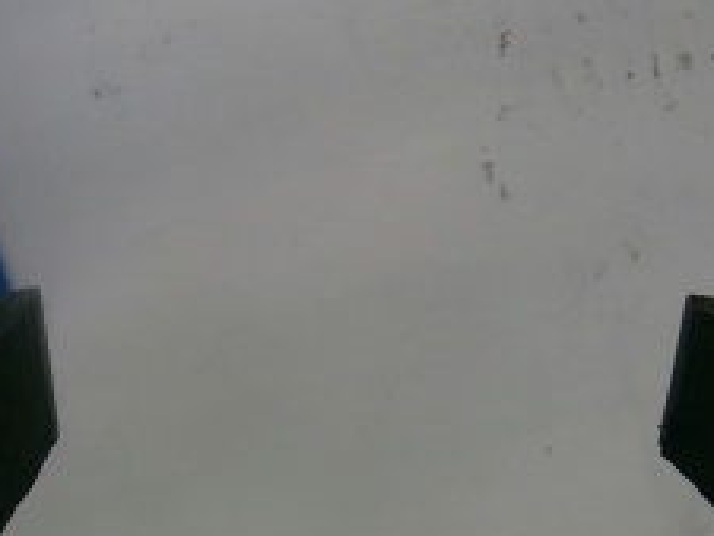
**What distance is point column 610, row 172 from the camera at in m? Reply in plain English.**
Approximately 0.256 m.

**Quick sanity check: point column 1, row 144 more than 0.45 m out from the camera? (yes/no)**
no

**How far is point column 582, row 169 from me, looking through this camera in m? Reply in plain English.**
Roughly 0.255 m.

**how far away is point column 4, row 74 from the camera in this shot
Measure in m. Reply in plain English.**
It's 0.240 m away.

**What's the distance from my viewpoint to point column 706, row 509 in m? Reply in plain English.**
Close to 0.275 m.

